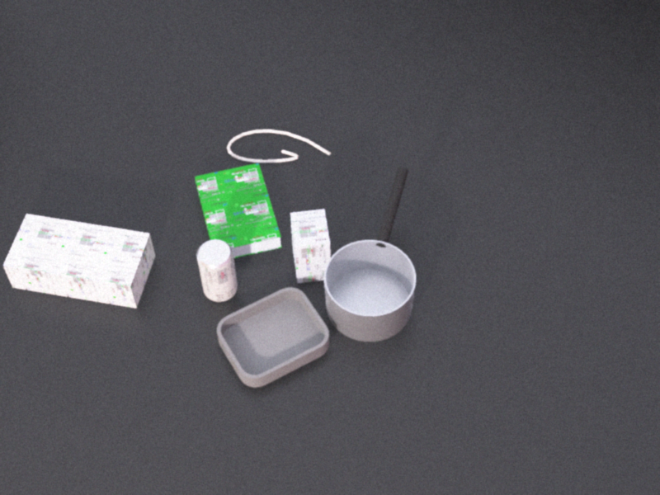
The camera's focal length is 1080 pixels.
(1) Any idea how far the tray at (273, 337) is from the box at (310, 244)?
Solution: approximately 0.19 metres
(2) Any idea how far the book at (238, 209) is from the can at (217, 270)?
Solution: approximately 0.21 metres
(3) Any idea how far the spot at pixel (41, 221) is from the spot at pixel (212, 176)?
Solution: approximately 0.35 metres
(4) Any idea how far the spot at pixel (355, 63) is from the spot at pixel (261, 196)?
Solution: approximately 0.46 metres
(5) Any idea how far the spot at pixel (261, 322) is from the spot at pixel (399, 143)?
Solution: approximately 0.53 metres
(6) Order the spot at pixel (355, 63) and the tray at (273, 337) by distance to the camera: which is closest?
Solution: the tray at (273, 337)
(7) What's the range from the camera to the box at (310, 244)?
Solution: approximately 2.00 metres
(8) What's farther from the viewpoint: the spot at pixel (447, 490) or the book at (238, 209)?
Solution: the book at (238, 209)
